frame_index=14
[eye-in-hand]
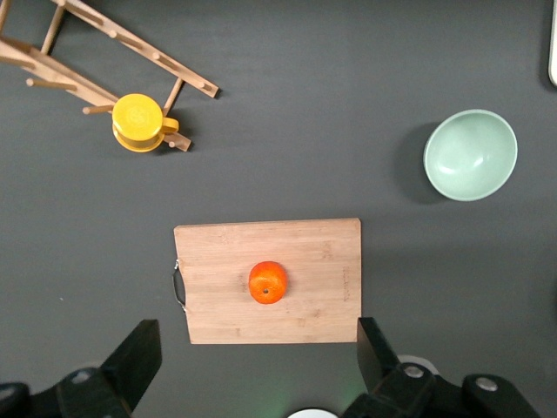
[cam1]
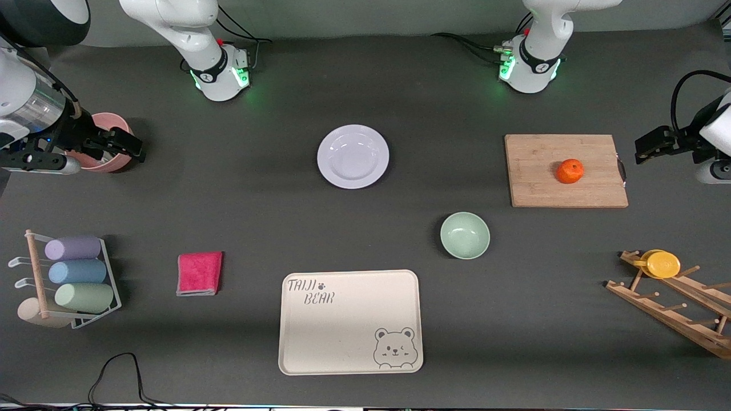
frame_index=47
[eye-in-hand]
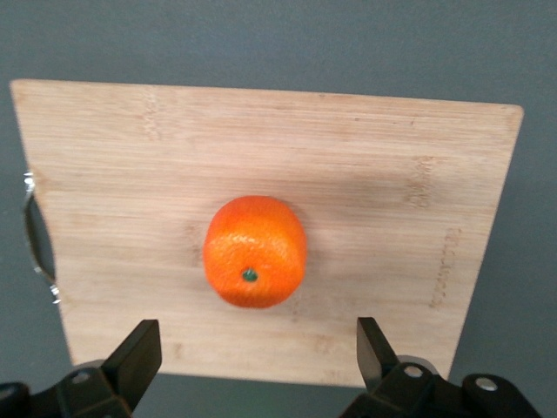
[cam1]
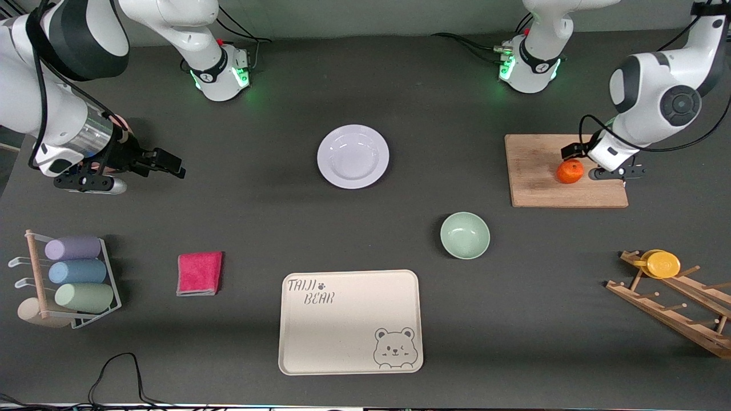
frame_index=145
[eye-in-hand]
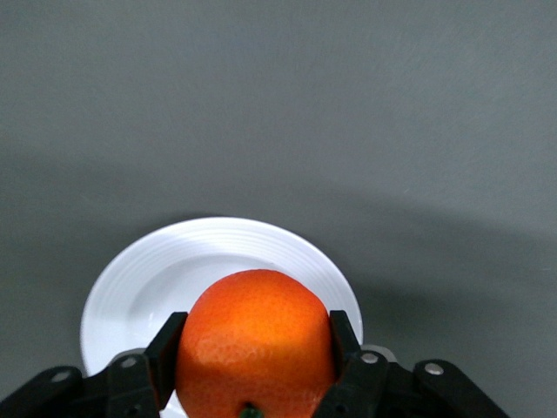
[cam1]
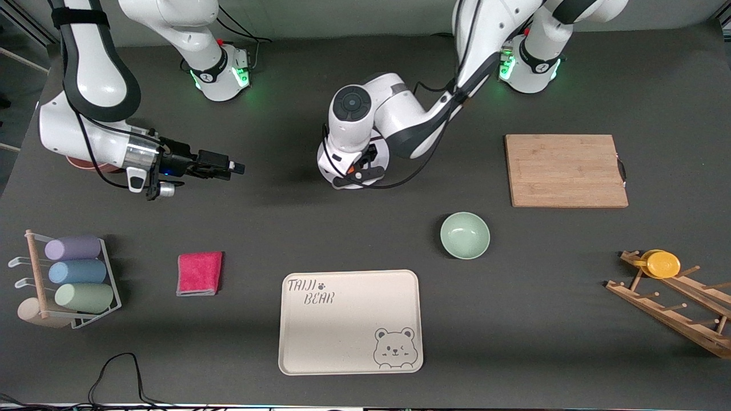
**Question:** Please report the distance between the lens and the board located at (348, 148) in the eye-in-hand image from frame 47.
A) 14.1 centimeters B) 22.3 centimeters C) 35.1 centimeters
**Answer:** B) 22.3 centimeters

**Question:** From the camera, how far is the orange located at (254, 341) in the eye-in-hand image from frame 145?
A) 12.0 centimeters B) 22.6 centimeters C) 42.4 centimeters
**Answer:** A) 12.0 centimeters

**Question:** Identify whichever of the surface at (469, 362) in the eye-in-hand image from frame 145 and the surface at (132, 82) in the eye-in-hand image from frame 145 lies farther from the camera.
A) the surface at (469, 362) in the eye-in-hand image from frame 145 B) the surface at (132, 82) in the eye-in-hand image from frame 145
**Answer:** A) the surface at (469, 362) in the eye-in-hand image from frame 145

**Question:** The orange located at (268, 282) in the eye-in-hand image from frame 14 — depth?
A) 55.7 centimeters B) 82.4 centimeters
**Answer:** A) 55.7 centimeters

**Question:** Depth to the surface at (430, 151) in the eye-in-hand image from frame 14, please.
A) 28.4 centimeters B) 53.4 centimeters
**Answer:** B) 53.4 centimeters

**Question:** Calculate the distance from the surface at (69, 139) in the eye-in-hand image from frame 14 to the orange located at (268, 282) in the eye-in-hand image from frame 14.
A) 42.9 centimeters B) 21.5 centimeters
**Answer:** A) 42.9 centimeters

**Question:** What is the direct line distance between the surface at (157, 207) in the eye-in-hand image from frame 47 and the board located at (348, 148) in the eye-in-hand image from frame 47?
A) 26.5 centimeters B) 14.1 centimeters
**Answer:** B) 14.1 centimeters

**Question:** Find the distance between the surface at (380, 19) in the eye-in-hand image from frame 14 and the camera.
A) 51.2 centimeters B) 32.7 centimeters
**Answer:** A) 51.2 centimeters

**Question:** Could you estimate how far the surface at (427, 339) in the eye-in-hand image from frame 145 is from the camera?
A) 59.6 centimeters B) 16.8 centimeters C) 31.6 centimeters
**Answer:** C) 31.6 centimeters

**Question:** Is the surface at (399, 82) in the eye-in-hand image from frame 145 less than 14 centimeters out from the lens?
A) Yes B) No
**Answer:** B) No

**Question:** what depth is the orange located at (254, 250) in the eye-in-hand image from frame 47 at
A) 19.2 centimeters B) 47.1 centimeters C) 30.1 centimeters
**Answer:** A) 19.2 centimeters

